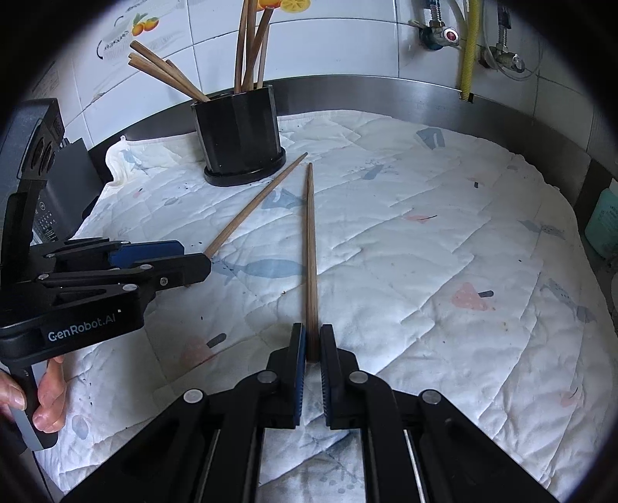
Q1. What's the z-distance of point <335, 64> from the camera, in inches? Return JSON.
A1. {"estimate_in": 10.6}

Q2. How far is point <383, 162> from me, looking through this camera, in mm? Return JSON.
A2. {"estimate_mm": 275}

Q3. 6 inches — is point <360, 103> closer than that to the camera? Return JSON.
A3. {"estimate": false}

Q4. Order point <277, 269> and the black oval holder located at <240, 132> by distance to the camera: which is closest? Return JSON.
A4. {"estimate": "point <277, 269>"}

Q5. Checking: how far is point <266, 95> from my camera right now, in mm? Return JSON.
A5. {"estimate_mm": 213}

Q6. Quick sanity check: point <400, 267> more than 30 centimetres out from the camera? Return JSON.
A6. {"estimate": false}

